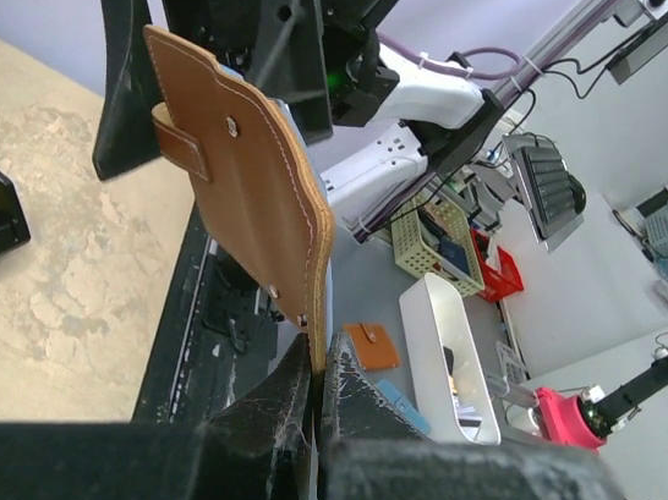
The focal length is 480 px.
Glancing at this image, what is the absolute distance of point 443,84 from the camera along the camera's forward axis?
48.7 centimetres

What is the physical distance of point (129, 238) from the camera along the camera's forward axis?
0.631 m

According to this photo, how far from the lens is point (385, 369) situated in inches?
30.84

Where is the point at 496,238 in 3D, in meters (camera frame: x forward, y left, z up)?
(3.551, -1.225, 0.082)

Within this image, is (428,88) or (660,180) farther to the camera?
(660,180)

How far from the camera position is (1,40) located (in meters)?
0.702

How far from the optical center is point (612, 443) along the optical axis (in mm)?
2159

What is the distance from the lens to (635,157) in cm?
269.5

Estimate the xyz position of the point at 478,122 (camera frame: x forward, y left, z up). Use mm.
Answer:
(560, -172, 150)

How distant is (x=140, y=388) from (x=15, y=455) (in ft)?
1.777

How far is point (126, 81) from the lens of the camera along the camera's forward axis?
0.784 ft

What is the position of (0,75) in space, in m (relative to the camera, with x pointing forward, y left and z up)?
(0.661, 0.450, 0.236)

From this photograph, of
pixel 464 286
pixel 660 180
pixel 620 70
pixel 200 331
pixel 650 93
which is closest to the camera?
pixel 200 331

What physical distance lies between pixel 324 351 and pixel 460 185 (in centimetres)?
147.7

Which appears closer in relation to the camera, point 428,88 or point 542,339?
point 428,88

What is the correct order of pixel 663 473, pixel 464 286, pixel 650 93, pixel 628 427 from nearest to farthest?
1. pixel 464 286
2. pixel 663 473
3. pixel 628 427
4. pixel 650 93

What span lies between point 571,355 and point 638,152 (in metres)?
1.231

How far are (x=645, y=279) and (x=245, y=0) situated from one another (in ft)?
9.455

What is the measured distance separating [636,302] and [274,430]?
2.950 meters

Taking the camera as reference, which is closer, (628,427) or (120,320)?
(120,320)

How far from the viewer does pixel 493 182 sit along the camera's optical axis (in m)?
0.927

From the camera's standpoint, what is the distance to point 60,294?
1.728 feet

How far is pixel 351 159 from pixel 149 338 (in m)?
0.329
